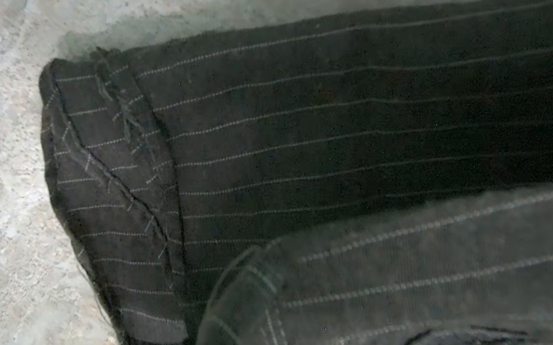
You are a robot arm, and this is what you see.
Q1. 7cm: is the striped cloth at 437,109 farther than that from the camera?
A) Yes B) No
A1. A) Yes

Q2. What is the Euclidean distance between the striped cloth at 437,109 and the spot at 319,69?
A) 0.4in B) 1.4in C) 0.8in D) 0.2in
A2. B) 1.4in

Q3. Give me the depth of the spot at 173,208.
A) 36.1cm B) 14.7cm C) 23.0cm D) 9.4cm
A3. B) 14.7cm

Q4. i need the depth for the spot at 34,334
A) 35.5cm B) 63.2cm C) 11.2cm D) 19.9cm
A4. D) 19.9cm

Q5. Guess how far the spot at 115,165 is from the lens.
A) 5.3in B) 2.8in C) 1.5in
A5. A) 5.3in

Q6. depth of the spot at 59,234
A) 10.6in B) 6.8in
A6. B) 6.8in

